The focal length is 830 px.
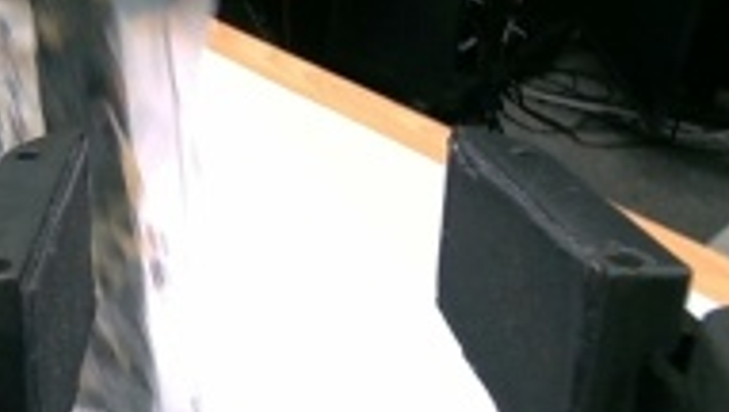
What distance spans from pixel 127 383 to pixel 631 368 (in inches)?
7.35

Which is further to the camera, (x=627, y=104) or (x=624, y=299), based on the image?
(x=627, y=104)

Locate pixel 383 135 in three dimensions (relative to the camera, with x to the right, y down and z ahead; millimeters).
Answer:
(11, -52, 611)

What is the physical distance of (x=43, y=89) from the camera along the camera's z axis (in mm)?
174

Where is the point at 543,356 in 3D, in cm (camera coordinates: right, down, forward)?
(1.6, 1.4, 8.3)

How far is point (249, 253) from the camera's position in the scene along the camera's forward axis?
479 mm

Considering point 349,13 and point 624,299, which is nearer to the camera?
point 624,299

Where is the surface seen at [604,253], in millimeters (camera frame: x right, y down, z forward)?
(20, 4, 77)

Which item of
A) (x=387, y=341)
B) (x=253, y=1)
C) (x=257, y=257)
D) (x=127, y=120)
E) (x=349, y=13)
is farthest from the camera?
(x=349, y=13)

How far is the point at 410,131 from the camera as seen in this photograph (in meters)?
0.62

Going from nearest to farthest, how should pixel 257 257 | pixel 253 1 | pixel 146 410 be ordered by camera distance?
1. pixel 146 410
2. pixel 257 257
3. pixel 253 1

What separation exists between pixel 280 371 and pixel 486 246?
1.086ft

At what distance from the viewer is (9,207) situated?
0.08 metres

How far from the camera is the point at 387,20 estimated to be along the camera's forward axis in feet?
6.01

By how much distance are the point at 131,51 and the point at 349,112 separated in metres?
0.47

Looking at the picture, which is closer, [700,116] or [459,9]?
[459,9]

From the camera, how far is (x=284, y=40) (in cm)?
179.1

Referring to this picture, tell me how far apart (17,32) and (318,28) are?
1.70 meters

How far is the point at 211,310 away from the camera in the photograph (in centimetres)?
43.7

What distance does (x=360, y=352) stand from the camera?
0.43 m

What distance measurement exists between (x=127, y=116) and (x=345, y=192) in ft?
1.21

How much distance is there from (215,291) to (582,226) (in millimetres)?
384

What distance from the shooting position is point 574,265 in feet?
0.25
